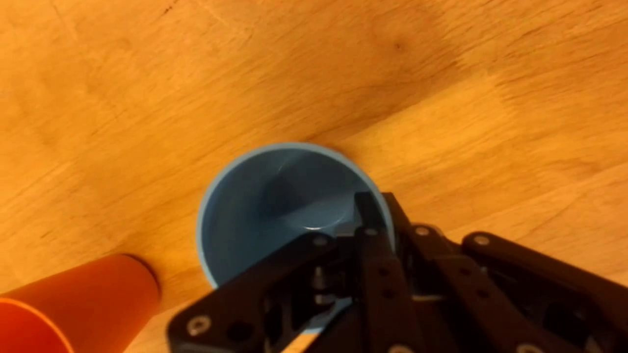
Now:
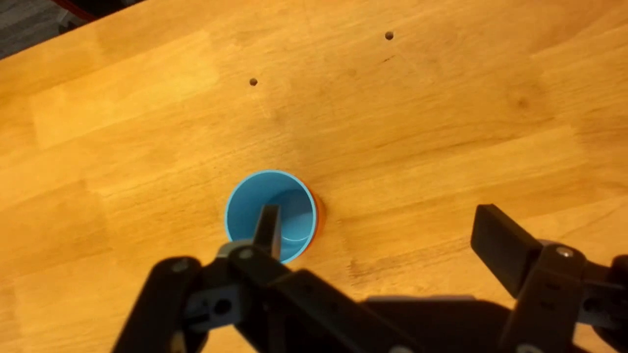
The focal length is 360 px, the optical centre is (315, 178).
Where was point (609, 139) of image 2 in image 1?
[555, 85]
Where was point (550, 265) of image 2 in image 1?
on the gripper
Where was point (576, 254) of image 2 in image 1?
on the gripper
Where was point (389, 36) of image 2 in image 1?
out of view
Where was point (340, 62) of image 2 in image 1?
[101, 28]
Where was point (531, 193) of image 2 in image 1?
[435, 198]
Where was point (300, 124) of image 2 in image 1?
[79, 145]
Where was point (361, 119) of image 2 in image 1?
[161, 121]
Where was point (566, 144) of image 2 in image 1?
[482, 106]
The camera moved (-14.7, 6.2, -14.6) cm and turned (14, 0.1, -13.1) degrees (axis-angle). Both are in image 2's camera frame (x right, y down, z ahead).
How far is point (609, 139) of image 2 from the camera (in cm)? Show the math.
Same point in image 1: (555, 85)
Lens distortion: small
Corrected for the turn = (555, 85) rotated by (-14, -0.1, 13.1) degrees = (555, 230)
Parallax in y = 230 − 139 = 91 px
Pixels from centre = 230 − 178 = 52 px
Depth = (focal length × move down − pixels from centre × move ahead) ÷ parallax = (360 × 6.2 − 52 × (-14.6)) ÷ 91 = (2232 − (-759.2)) ÷ 91 = 2991.2 ÷ 91 = 32.9 cm
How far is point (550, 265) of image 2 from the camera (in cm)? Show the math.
Same point in image 1: it moves with the camera, so can't triangulate
Depth ≈ 10.8 cm
